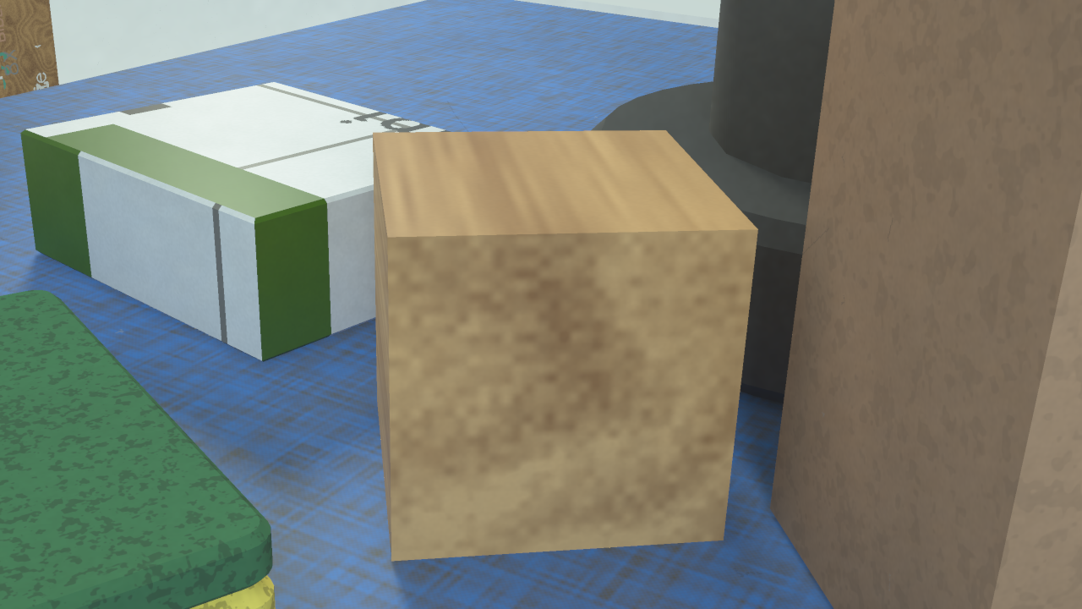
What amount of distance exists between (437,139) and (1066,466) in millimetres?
113

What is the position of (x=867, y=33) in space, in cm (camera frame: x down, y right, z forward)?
(-3.4, 4.1, 15.6)

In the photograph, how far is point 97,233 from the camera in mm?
265

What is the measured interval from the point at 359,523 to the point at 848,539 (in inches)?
2.85

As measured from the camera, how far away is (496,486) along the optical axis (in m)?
0.18

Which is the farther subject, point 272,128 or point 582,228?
point 272,128

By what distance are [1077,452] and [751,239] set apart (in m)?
0.06

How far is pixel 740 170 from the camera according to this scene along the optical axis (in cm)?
24.6

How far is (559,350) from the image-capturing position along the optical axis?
172 mm

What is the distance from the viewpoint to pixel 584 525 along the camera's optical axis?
0.18 m

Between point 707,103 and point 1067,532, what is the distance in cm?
18.0

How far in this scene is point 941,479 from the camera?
142 millimetres

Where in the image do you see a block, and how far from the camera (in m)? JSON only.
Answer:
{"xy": [554, 341], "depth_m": 0.171}

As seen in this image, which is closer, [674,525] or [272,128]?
[674,525]

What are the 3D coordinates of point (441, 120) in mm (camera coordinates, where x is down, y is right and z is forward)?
(-60, -32, 406)

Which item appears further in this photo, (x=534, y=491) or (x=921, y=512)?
(x=534, y=491)

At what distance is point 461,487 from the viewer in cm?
17.8

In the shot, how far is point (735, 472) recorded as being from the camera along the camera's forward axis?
8.19 inches
